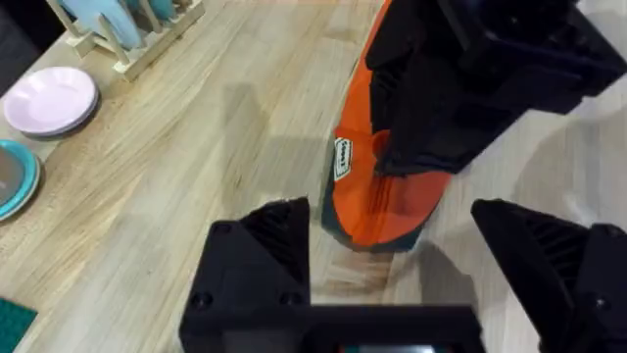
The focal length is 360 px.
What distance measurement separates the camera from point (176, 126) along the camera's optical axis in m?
0.342

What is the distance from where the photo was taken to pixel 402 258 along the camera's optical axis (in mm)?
289

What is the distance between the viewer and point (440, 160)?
0.556 ft

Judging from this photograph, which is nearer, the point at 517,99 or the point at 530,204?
the point at 517,99

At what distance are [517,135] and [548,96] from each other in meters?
0.238

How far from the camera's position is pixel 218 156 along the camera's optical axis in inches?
12.92

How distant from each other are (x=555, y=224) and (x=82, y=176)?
0.350 m

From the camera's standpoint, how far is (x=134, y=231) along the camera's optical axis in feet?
0.966

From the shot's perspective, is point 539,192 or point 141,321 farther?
point 539,192

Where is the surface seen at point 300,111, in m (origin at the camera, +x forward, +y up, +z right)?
(0.353, 0.068, -0.010)

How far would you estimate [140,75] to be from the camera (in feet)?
1.214

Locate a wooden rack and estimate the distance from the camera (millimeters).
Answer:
(147, 44), 369 millimeters

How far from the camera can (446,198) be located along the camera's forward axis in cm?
31.4

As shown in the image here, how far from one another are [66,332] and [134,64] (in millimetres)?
249

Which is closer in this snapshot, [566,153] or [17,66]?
[566,153]

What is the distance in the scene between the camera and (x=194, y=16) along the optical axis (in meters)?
0.403

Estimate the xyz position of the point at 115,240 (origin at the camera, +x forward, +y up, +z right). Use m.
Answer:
(0.291, -0.049, -0.159)

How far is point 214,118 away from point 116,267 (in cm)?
15.6
